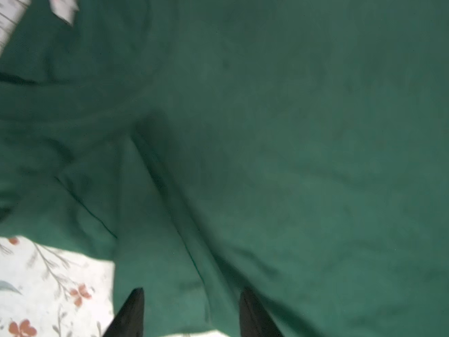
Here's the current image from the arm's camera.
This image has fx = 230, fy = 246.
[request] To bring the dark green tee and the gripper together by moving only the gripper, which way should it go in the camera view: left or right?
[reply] right
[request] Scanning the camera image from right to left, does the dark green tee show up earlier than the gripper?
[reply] yes
